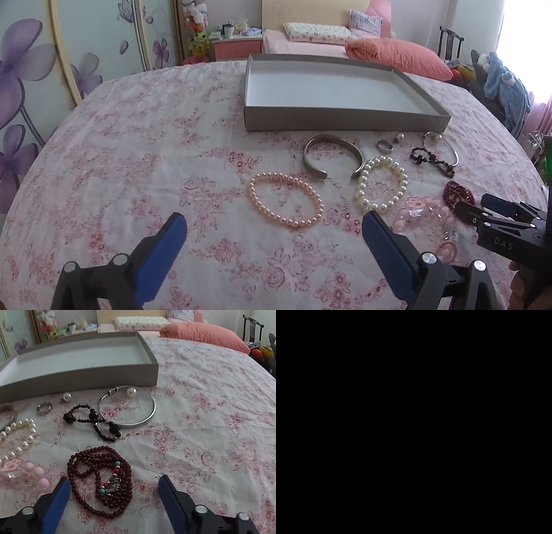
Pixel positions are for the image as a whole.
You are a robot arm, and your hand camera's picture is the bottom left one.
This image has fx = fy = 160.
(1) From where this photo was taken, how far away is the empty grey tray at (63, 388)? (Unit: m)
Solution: 0.201
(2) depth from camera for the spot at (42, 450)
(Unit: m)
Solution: 0.138
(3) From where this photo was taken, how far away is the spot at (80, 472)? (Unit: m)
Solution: 0.125
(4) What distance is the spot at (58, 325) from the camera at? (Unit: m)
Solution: 1.693
